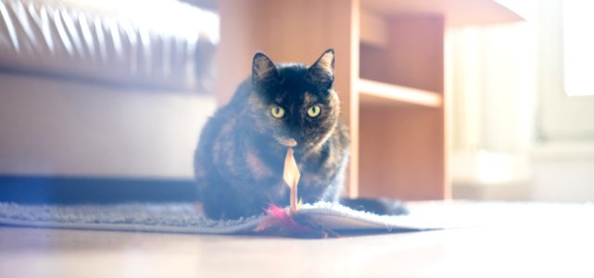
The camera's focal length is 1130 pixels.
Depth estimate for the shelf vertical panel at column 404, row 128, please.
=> 2.40 m from the camera.
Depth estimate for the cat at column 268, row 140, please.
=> 1.50 m from the camera.
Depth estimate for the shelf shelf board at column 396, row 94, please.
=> 2.14 m from the camera.
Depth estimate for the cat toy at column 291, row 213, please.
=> 1.43 m from the camera.
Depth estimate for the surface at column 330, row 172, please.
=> 1.55 m from the camera.
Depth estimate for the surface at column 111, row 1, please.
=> 2.03 m from the camera.
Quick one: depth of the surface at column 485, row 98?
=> The camera is 3.13 m from the surface at column 485, row 98.
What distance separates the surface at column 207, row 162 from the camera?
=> The depth is 1.65 m.
